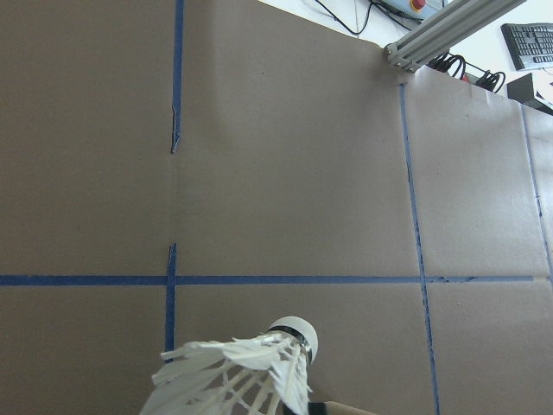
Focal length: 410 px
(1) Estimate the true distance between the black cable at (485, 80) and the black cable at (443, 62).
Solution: That's roughly 151 mm.
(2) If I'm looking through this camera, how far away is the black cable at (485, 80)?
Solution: It's roughly 947 mm from the lens.
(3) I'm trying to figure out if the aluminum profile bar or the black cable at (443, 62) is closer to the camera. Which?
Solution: Pretty sure it's the aluminum profile bar.
